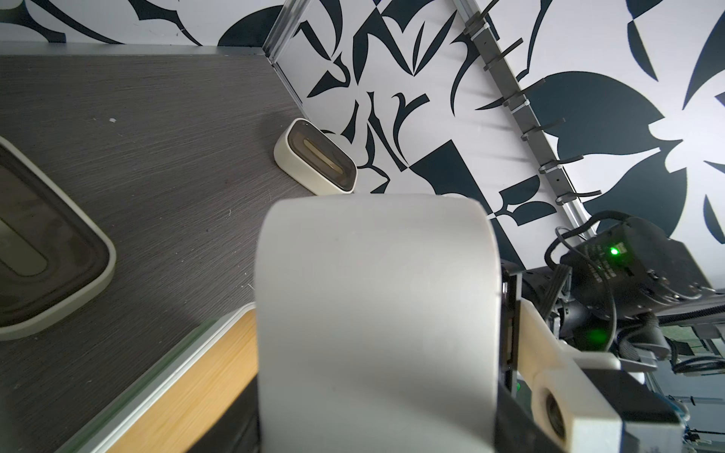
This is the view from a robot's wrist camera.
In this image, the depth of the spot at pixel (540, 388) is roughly 13.2 cm.
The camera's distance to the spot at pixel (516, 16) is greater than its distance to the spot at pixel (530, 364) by 32.6 cm.
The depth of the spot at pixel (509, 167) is 59.9 cm.
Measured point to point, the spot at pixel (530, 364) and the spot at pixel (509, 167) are 53.7 cm apart.
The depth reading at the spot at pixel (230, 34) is 61.9 cm.
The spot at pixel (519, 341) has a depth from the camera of 17.5 cm.
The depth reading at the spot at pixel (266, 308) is 6.7 cm.
